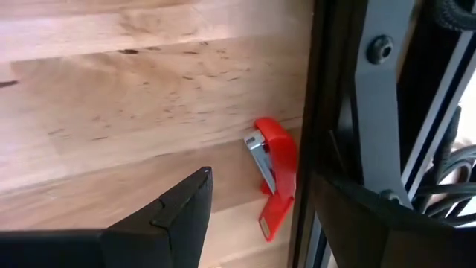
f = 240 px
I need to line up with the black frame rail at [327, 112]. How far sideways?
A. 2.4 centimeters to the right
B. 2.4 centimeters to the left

A

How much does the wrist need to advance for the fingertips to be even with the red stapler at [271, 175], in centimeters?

0.9 centimeters

